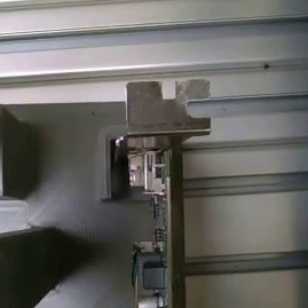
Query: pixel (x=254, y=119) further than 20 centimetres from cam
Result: Yes
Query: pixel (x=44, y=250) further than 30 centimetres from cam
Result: No
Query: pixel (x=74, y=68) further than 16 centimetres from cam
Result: Yes
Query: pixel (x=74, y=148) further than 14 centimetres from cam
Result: Yes
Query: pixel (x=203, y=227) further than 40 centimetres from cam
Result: No
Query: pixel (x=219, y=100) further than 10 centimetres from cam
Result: Yes
